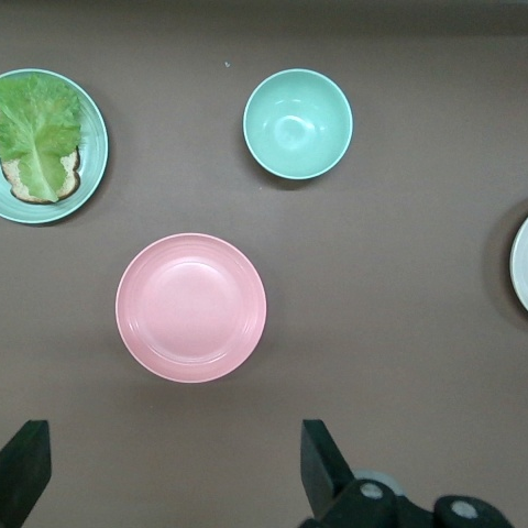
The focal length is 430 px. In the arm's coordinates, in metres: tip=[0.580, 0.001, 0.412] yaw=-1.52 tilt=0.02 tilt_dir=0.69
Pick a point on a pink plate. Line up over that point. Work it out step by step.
Pink plate: at (191, 307)
Spot straight below the gripper: (200, 292)
Error right in the picture ≈ -0.012 m
Error up in the picture ≈ -0.020 m
Picture right, in the arm's axes = (cos(yaw), sin(yaw)) = (cos(-1.52), sin(-1.52)) = (0.051, -0.999)
Picture up, in the arm's axes = (-sin(yaw), cos(yaw)) = (0.999, 0.051)
Move = error right * picture right + error up * picture up = -0.012 * (0.051, -0.999) + (-0.020) * (0.999, 0.051) = (-0.021, 0.011) m
Target = tip + move = (0.580, 0.001) + (-0.021, 0.011) = (0.559, 0.012) m
Distance to move = sqrt((-0.021)^2 + 0.011^2) = 0.024 m
Lined up already (within 0.02 m)? 0.024 >= 0.02, so no
